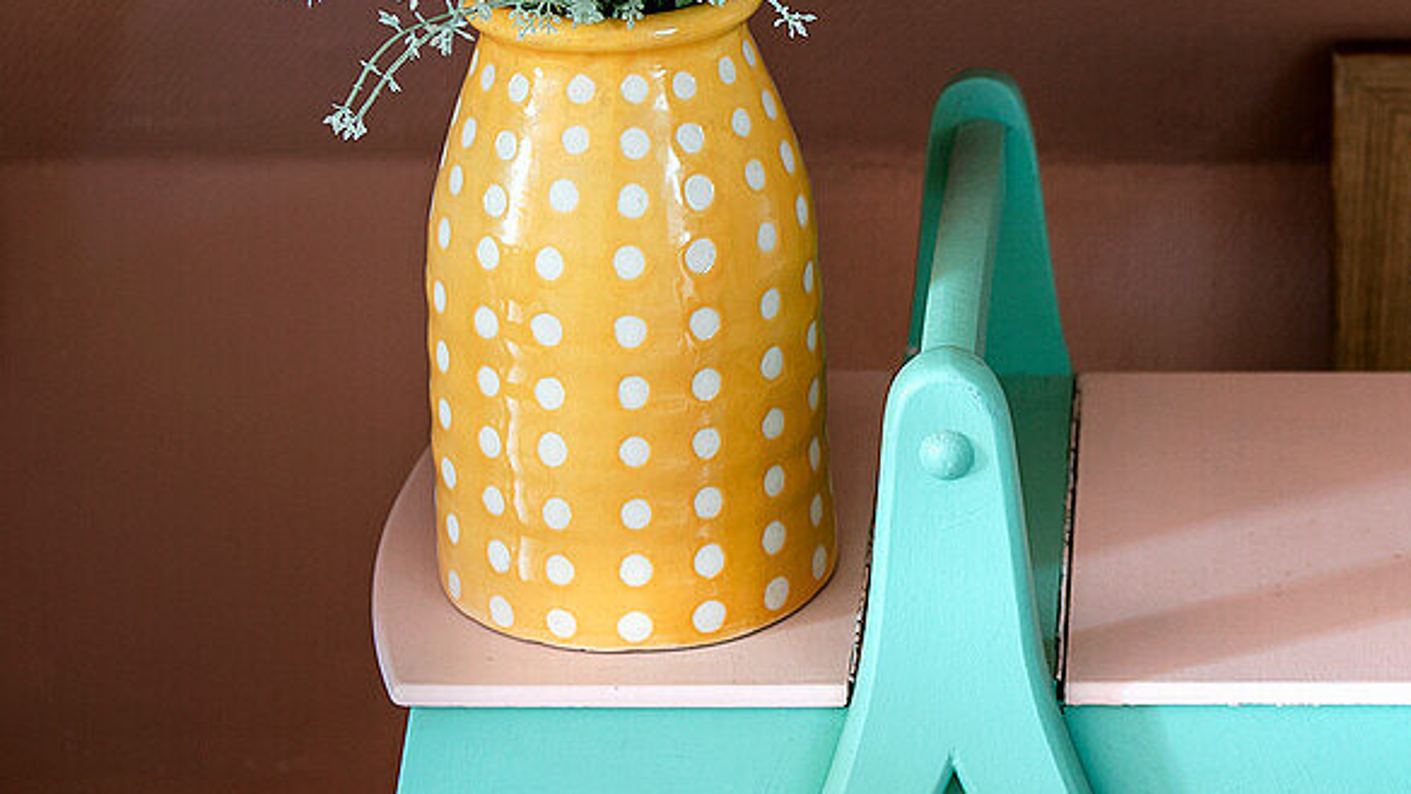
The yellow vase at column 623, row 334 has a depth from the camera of 1.3 metres.
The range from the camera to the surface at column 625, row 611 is 1.3 metres.
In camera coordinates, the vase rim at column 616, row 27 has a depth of 1.2 metres.
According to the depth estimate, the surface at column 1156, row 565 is 1.4 metres from the camera.
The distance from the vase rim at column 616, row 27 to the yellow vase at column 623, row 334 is 0.1 metres.
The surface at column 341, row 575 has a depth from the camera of 1.8 metres.
